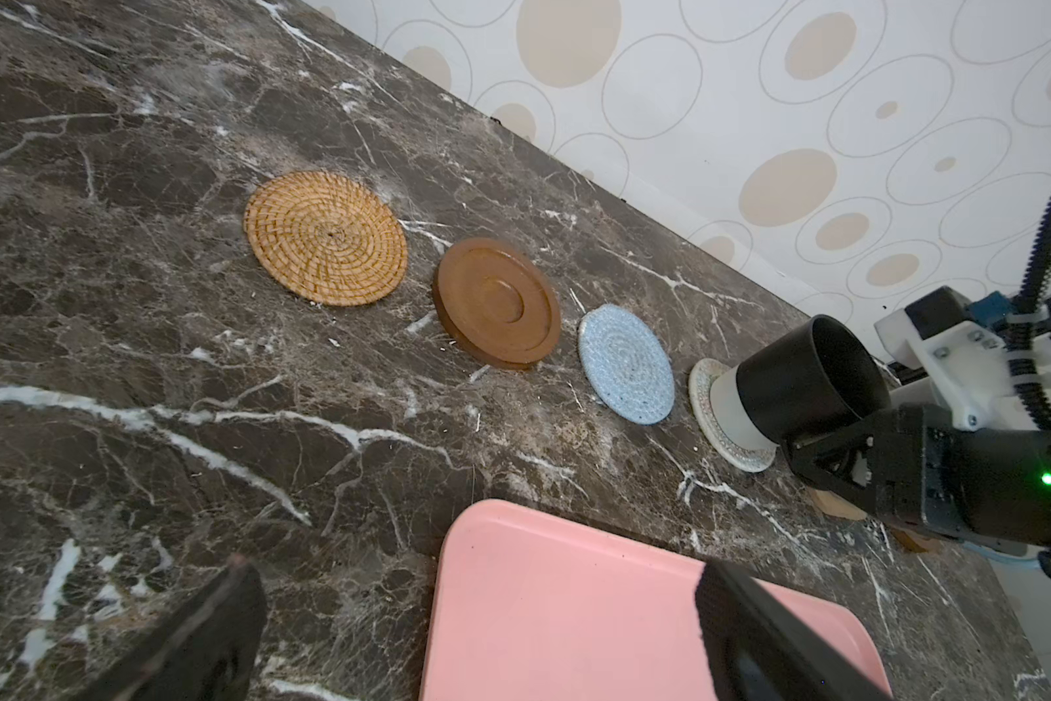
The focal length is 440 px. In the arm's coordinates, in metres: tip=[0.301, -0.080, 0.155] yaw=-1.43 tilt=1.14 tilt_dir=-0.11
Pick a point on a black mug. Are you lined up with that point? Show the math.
Black mug: pixel (808, 385)
Spot straight below the gripper: (325, 636)
Offset right in the picture ≈ 0.307 m
Offset up in the picture ≈ 0.149 m
Picture right, in the arm's axes = (cos(yaw), sin(yaw)) = (cos(-1.43), sin(-1.43)) = (0.140, -0.990)
Picture up, in the arm's axes = (-sin(yaw), cos(yaw)) = (0.990, 0.140)
Move = offset right × picture right + offset up × picture up = 0.307 × (0.140, -0.990) + 0.149 × (0.990, 0.140) = (0.190, -0.283) m
New position = tip + move = (0.301, -0.080) + (0.190, -0.283) = (0.491, -0.363) m
Distance to move = √(0.190² + (-0.283)²) = 0.341 m
Lined up (within 0.02 m)? 0.341 ≥ 0.02, so no
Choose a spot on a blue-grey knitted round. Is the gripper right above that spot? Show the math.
Blue-grey knitted round: pixel (624, 358)
Spot straight below the gripper: (325, 636)
Offset right in the picture ≈ 0.216 m
Offset up in the picture ≈ 0.195 m
Picture right, in the arm's axes = (cos(yaw), sin(yaw)) = (cos(-1.43), sin(-1.43)) = (0.140, -0.990)
Picture up, in the arm's axes = (-sin(yaw), cos(yaw)) = (0.990, 0.140)
Move = offset right × picture right + offset up × picture up = 0.216 × (0.140, -0.990) + 0.195 × (0.990, 0.140) = (0.223, -0.187) m
New position = tip + move = (0.301, -0.080) + (0.223, -0.187) = (0.524, -0.267) m
Distance to move = √(0.223² + (-0.187)²) = 0.291 m
Lined up (within 0.02 m)? 0.291 ≥ 0.02, so no
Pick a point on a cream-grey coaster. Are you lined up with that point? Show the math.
Cream-grey coaster: pixel (746, 459)
Spot straight below the gripper: (325, 636)
Offset right in the picture ≈ 0.346 m
Offset up in the picture ≈ 0.131 m
Picture right, in the arm's axes = (cos(yaw), sin(yaw)) = (cos(-1.43), sin(-1.43)) = (0.140, -0.990)
Picture up, in the arm's axes = (-sin(yaw), cos(yaw)) = (0.990, 0.140)
Move = offset right × picture right + offset up × picture up = 0.346 × (0.140, -0.990) + 0.131 × (0.990, 0.140) = (0.178, -0.324) m
New position = tip + move = (0.301, -0.080) + (0.178, -0.324) = (0.479, -0.404) m
Distance to move = √(0.178² + (-0.324)²) = 0.370 m
Lined up (within 0.02 m)? 0.370 ≥ 0.02, so no
